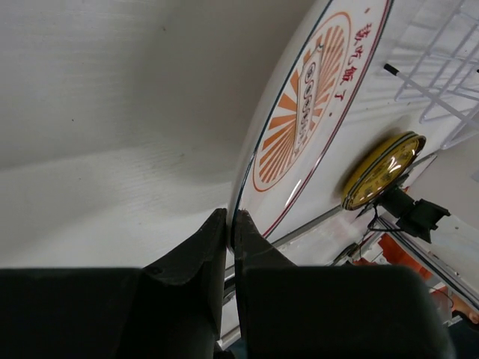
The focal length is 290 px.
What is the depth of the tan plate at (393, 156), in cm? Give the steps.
True size ≈ 14.0 cm
Opposite edges: (342, 204), (417, 134)
Apparent size = √((417 - 342)² + (204 - 134)²) = 103 px
Depth = focal length × true size / apparent size = 290 × 14.0 / 103 = 39.4 cm
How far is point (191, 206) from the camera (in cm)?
21.3
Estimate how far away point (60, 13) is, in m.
0.088
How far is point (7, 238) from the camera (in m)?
0.132
